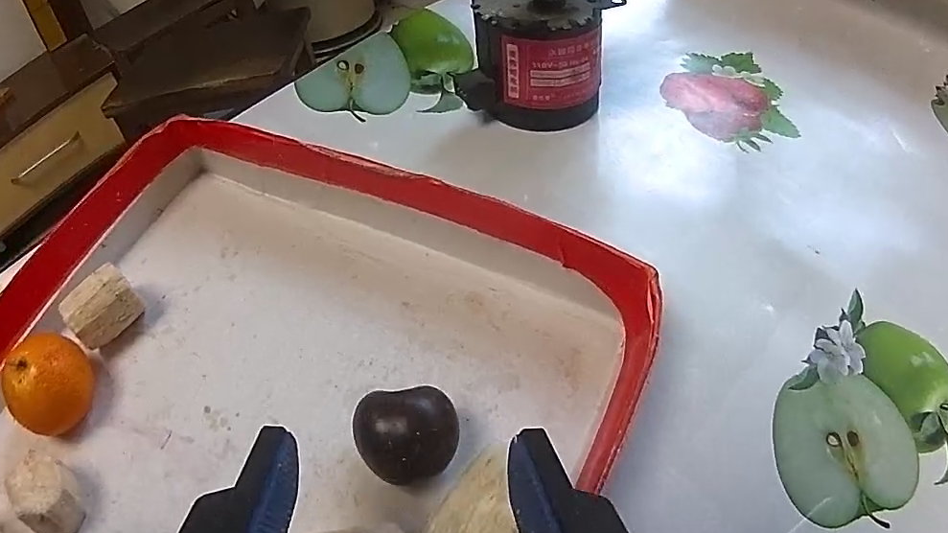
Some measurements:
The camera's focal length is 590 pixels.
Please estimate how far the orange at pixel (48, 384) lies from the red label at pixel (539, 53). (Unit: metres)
0.223
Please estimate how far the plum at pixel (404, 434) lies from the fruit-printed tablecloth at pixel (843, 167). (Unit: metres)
0.235
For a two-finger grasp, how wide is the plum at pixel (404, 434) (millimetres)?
28
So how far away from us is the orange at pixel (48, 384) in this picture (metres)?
0.167
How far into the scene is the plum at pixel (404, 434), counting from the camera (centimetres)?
14.9
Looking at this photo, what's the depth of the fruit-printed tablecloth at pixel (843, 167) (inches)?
8.4
